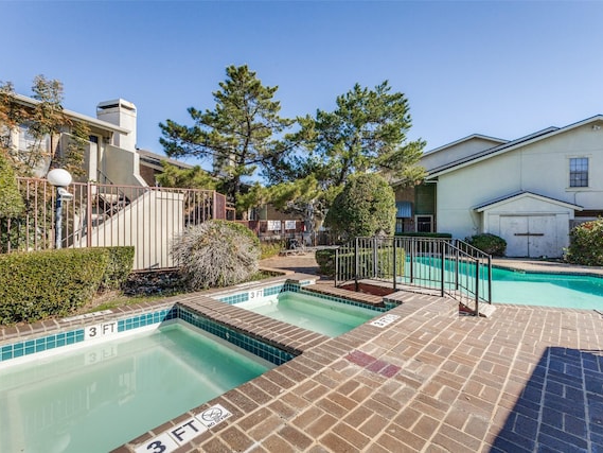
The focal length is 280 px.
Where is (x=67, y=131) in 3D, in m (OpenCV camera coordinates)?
(-10.84, -4.43, 13.53)

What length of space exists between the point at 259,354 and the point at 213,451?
7.03ft

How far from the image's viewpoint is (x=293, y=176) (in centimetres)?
1699

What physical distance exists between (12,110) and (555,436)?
1542cm

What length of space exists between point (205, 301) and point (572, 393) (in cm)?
534

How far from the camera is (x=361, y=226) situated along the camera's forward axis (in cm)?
812

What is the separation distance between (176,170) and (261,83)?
618 centimetres

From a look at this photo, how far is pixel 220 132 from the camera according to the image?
15342 mm

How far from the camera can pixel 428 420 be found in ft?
6.99

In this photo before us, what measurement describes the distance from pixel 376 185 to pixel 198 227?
518 centimetres

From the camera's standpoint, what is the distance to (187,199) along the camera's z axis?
960cm

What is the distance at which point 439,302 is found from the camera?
16.9 ft

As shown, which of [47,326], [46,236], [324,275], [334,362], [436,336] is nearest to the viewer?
[334,362]

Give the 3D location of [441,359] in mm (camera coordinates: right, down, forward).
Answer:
(1560, 1472, 3076)

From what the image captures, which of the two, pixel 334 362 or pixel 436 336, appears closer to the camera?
pixel 334 362

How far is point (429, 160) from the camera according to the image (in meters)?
22.7

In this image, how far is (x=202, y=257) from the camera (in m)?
6.74

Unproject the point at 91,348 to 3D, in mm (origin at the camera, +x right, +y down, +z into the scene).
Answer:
(-3293, 1916, 4577)

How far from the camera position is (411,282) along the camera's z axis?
6.64 m

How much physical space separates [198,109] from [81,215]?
9620 millimetres

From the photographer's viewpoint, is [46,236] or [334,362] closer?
[334,362]

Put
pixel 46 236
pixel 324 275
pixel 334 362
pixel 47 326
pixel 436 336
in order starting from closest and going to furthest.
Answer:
pixel 334 362, pixel 436 336, pixel 47 326, pixel 46 236, pixel 324 275

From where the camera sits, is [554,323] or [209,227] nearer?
[554,323]
